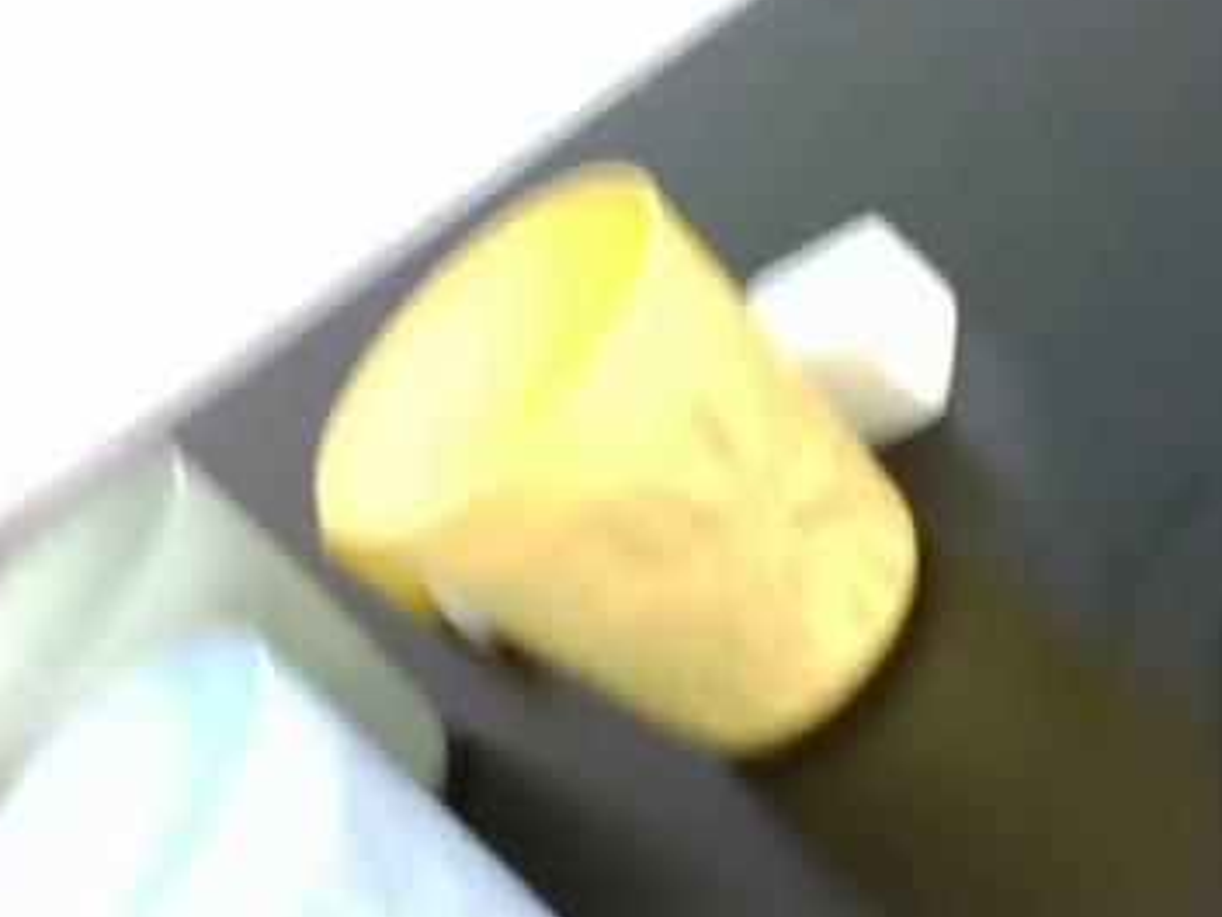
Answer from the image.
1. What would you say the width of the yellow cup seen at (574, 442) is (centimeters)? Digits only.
6.4
